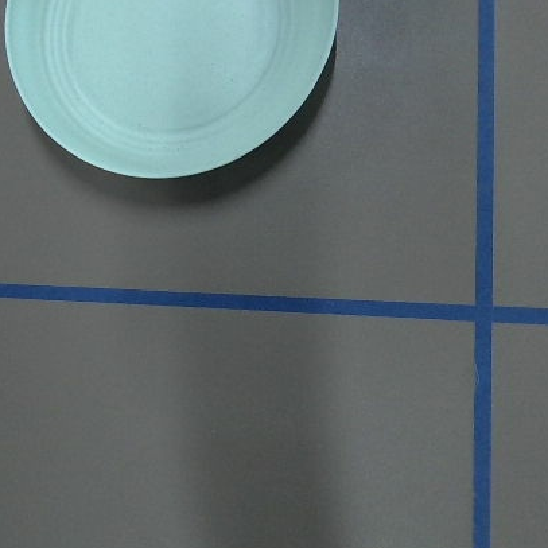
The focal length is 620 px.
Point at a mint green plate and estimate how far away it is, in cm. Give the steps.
Location: (171, 32)
Edges: (7, 44), (331, 44)
Apparent span = 331 − 7 = 324 px
Actual span ≈ 22.4 cm
Distance = focal length × actual span ÷ apparent span = 620 × 22.4 ÷ 324 = 42.9 cm
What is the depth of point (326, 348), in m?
0.407
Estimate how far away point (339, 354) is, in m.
0.405
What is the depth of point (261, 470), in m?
0.408
